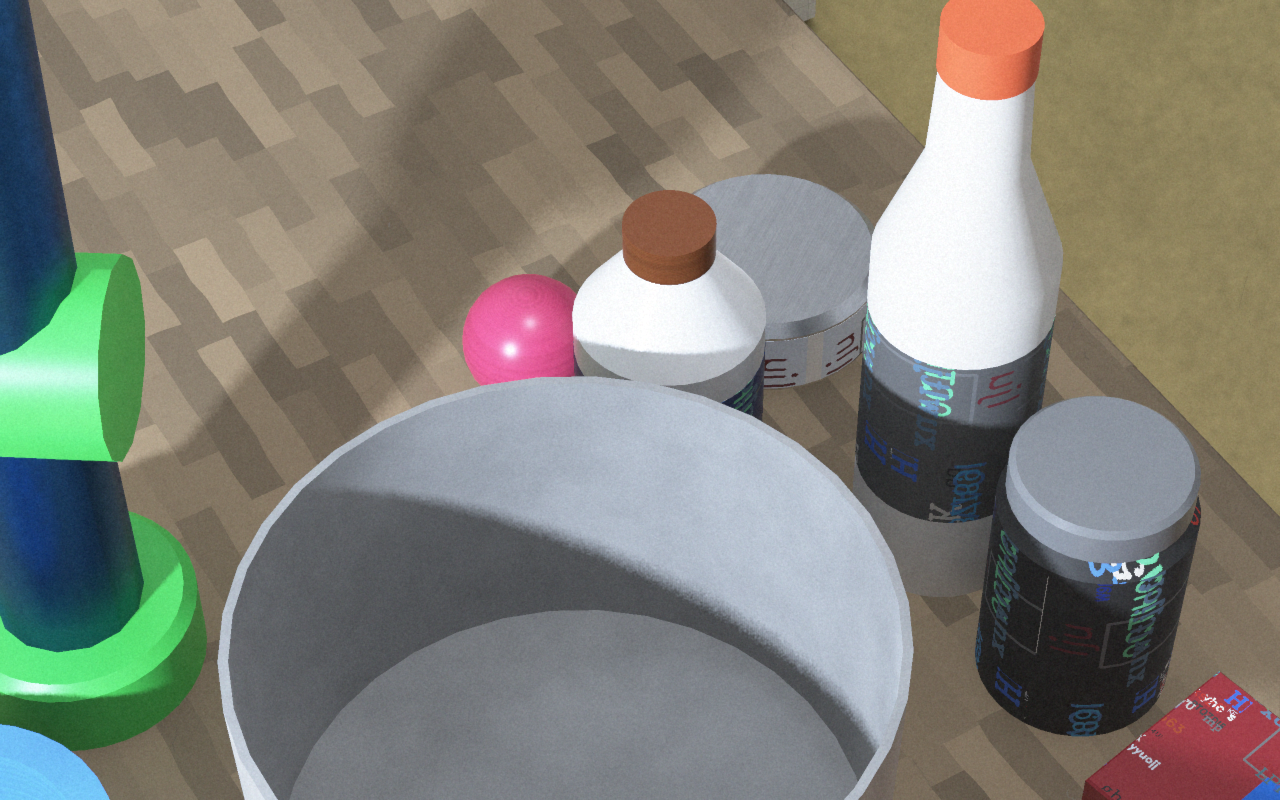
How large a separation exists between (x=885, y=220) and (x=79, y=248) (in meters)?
0.36

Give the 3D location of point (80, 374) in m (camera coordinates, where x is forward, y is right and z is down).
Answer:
(0.815, -0.160, -0.007)

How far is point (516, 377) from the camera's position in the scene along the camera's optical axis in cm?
100.2

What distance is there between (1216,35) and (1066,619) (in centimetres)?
157.8

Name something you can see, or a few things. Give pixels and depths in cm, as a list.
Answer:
- ball [520, 330]: 99.8 cm
- jar [1087, 565]: 86.7 cm

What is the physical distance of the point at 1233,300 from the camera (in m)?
2.17

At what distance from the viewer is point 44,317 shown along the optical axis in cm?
81.4

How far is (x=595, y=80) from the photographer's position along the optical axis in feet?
3.77

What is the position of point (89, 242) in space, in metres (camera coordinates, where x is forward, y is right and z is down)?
(1.090, -0.211, -0.060)

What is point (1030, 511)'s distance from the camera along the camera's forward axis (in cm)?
86.5

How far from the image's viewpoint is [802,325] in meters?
1.01

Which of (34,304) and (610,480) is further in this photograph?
(610,480)

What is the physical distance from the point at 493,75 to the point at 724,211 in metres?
0.15

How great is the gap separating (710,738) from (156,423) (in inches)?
9.59

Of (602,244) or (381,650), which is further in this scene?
(602,244)

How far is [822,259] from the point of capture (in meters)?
1.03

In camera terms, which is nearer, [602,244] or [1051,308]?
[1051,308]

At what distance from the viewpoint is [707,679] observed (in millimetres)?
945
